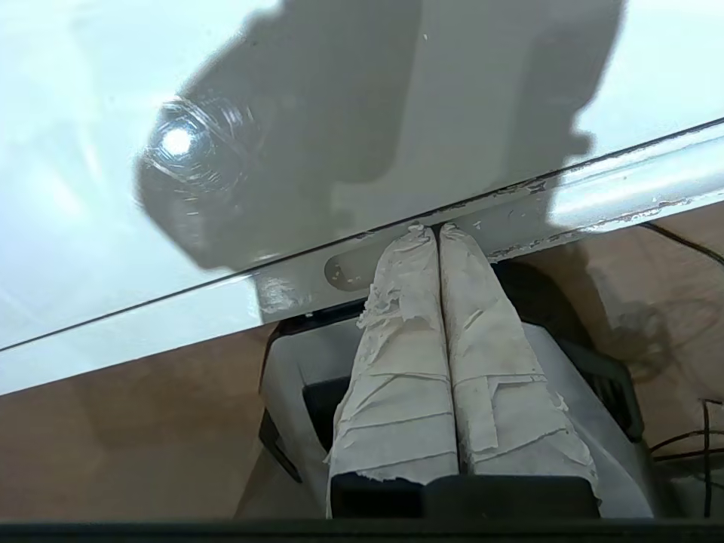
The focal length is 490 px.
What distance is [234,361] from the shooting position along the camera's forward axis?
1.055 meters

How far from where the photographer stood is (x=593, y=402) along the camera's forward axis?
1.907ft

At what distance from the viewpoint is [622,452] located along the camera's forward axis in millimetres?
606

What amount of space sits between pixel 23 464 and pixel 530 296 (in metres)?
1.563

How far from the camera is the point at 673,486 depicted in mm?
845

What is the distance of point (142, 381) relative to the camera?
117.8 centimetres

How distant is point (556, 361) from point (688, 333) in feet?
1.121

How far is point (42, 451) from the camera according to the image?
1436 millimetres

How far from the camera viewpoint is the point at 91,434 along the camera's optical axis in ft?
4.373

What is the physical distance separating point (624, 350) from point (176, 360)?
911 mm

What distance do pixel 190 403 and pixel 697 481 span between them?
105.9 cm

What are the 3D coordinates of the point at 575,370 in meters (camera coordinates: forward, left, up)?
(0.572, -0.259, -0.120)

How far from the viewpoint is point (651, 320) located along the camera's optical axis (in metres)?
0.741

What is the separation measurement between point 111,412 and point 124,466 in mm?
150

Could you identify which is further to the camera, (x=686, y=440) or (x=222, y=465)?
(x=222, y=465)

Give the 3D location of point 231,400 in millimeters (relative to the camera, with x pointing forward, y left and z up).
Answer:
(1123, 293, -293)

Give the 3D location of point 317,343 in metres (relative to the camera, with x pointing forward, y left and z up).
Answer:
(0.620, 0.054, -0.091)

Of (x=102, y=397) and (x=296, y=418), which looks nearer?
(x=296, y=418)

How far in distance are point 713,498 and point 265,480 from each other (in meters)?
0.865

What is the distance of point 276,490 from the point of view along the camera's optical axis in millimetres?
1025

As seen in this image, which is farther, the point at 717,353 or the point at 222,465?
the point at 222,465
